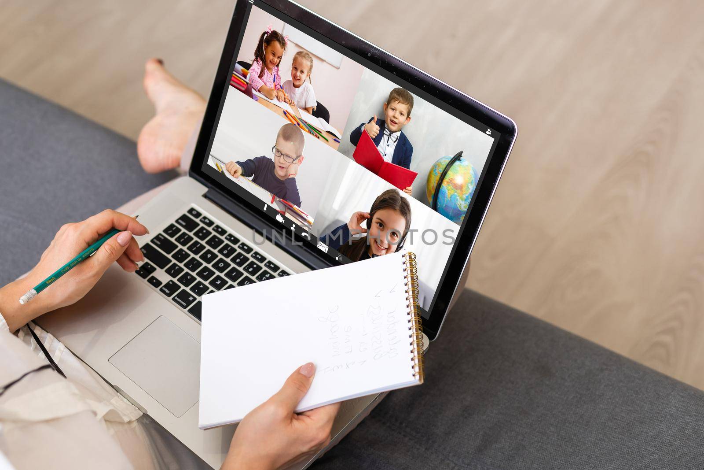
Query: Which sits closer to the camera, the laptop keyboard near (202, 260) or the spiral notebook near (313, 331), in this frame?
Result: the spiral notebook
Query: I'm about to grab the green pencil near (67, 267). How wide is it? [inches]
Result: around 0.3in
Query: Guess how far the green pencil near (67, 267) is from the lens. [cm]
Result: around 76.6cm
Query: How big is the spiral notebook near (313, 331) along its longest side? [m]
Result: around 0.197m
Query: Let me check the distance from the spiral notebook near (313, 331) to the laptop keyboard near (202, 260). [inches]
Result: around 7.5in
